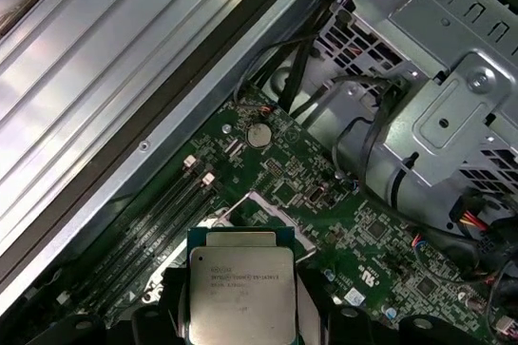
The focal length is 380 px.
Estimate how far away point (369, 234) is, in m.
0.306
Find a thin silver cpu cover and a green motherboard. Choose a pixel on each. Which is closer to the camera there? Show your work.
Thin silver cpu cover: at (242, 304), depth ≈ 14.2 cm
Green motherboard: at (250, 160), depth ≈ 31.6 cm
Compare the depths: 14.2 < 31.6
Answer: thin silver cpu cover
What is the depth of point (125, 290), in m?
0.307
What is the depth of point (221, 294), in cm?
14.3
